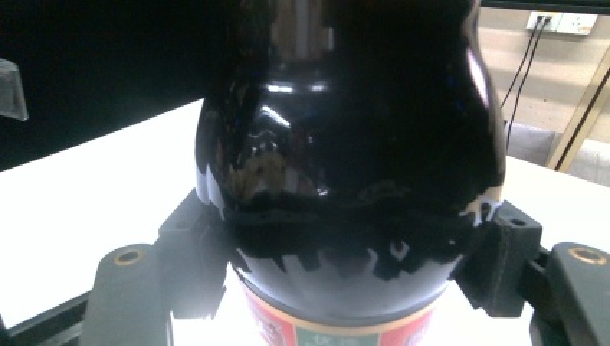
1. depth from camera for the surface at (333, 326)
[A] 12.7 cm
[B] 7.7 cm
B
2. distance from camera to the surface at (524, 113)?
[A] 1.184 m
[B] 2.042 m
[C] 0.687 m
A
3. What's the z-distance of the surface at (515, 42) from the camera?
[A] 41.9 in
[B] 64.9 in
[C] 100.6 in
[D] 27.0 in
A
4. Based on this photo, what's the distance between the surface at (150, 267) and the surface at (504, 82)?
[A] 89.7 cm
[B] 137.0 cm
B
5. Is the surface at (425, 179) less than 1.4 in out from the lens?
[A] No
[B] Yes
A
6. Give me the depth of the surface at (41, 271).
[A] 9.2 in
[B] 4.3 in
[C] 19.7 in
A
